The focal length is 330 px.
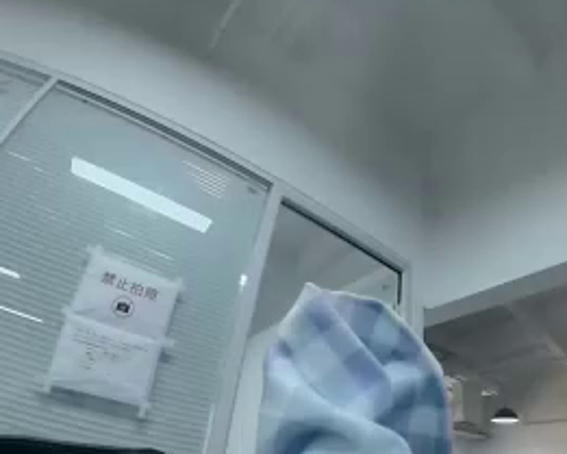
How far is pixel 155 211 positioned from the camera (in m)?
1.233

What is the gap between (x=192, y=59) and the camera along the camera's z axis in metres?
1.739

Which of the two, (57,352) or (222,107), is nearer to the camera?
(57,352)

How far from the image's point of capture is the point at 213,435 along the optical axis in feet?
3.027

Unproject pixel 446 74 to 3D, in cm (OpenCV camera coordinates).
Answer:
(102.9, -107.6, 207.0)

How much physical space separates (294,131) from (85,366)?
4.826 ft

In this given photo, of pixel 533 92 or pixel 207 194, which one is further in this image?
pixel 533 92

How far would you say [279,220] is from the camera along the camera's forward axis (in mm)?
1608

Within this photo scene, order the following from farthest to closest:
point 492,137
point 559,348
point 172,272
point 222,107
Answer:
point 559,348
point 492,137
point 222,107
point 172,272

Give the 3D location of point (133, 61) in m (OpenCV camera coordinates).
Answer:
(-0.706, -0.802, 1.549)

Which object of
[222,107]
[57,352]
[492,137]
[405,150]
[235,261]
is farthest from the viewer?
[405,150]

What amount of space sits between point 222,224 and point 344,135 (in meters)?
1.082

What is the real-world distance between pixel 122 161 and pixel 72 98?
38.3 cm

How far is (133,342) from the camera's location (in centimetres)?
96.8

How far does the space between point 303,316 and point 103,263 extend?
112.8 centimetres

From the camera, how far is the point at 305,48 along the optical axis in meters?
2.238

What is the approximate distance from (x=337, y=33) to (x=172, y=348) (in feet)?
6.856

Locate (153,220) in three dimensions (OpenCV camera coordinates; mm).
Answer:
(-472, -37, 1213)

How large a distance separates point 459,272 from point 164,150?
1593 millimetres

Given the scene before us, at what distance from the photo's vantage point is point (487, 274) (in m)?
1.504

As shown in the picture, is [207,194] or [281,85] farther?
[281,85]

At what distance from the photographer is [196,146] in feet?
4.809

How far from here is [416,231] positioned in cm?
199.9
